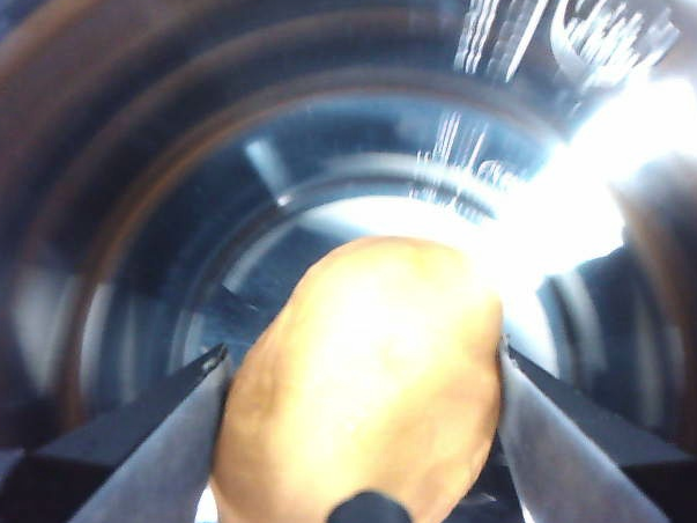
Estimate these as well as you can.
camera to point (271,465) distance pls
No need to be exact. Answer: Roughly 10 centimeters.
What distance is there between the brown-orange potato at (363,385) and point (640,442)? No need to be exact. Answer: Roughly 5 centimeters.
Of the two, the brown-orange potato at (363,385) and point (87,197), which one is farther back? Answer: Point (87,197).
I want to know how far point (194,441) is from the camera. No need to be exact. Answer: Roughly 11 centimeters.
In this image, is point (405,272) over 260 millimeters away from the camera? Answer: No.
